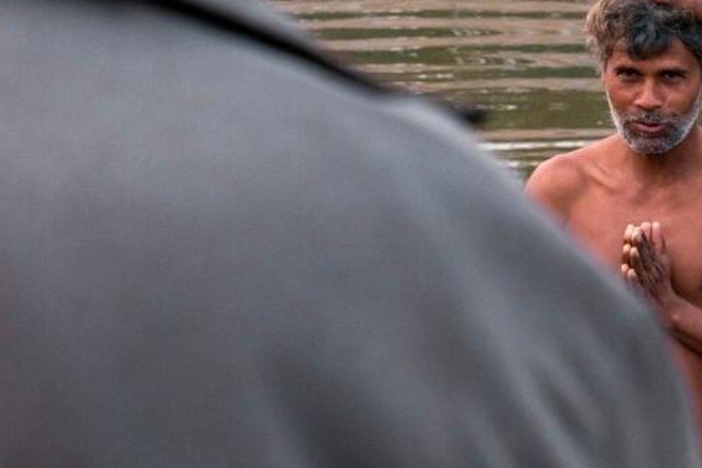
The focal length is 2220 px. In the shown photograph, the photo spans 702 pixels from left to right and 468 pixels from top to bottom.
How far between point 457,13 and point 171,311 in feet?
35.1

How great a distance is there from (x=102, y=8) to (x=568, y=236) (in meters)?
0.30

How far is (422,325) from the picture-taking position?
1192 mm

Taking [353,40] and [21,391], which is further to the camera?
[353,40]

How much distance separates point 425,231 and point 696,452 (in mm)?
274

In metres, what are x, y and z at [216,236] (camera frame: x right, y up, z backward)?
(-0.07, 0.00, -1.17)

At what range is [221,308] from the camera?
3.80ft

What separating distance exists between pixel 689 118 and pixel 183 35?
3712 millimetres

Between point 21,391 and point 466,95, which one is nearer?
point 21,391

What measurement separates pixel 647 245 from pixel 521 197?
3383 mm

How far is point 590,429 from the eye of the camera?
48.9 inches

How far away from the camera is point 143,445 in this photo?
1.16 metres

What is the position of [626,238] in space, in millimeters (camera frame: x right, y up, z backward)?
(577, -9, -4632)

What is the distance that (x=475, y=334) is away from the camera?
1.20 m

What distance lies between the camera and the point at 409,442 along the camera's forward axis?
1.18m

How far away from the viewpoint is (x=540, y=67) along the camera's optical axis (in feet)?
34.9

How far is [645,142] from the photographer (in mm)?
4857

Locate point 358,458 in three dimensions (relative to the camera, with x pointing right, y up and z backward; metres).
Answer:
(0.00, -0.12, -1.17)

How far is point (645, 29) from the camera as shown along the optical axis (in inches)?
188

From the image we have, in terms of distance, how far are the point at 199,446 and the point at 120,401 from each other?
5 centimetres
